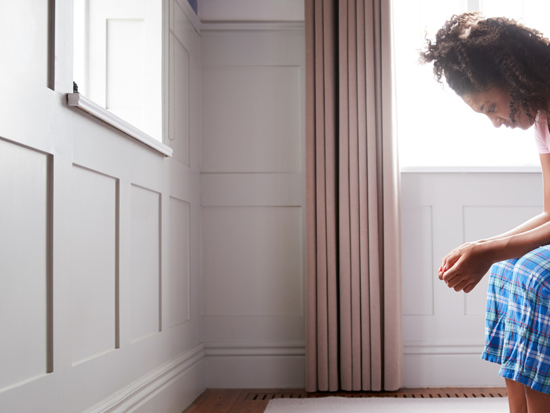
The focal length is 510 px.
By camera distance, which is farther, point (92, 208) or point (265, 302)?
point (265, 302)

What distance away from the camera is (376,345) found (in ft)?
6.89

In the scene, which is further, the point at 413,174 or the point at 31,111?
the point at 413,174

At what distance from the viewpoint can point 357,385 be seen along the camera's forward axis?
2.09m

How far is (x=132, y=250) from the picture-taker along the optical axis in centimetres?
161

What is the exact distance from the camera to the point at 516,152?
2.38m

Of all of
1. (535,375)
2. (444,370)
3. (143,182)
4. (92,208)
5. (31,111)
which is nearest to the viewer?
(535,375)

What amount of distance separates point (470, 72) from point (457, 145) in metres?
1.31

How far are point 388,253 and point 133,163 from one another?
1.10 m

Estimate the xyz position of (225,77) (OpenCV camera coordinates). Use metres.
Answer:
(-0.22, -0.59, 2.44)

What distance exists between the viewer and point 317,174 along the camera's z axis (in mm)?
2214

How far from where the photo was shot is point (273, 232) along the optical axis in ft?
7.66

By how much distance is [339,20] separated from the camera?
228 cm

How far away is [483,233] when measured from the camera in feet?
7.31

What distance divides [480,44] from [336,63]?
1142 millimetres

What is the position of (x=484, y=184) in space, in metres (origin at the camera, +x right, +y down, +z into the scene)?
(0.97, -0.10, 2.26)

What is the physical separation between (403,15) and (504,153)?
0.85m

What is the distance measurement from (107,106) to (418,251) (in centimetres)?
141

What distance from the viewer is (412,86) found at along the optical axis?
2.51 meters

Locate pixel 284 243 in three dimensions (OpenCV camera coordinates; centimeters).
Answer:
(5, 17, 232)

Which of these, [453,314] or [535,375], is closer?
[535,375]

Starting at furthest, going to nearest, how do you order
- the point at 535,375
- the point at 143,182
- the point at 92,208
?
the point at 143,182, the point at 92,208, the point at 535,375

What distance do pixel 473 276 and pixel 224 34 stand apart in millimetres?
1798
